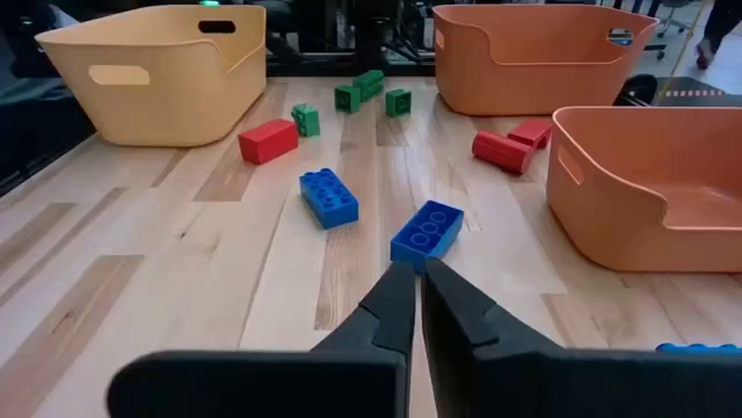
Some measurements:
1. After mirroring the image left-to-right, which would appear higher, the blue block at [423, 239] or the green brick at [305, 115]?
the green brick
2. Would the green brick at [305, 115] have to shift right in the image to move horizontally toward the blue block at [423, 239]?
yes
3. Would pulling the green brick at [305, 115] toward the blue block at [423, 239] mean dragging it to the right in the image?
yes
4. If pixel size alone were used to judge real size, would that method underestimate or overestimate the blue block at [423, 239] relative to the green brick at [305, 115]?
overestimate
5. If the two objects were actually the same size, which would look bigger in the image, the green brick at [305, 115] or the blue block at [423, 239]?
the blue block
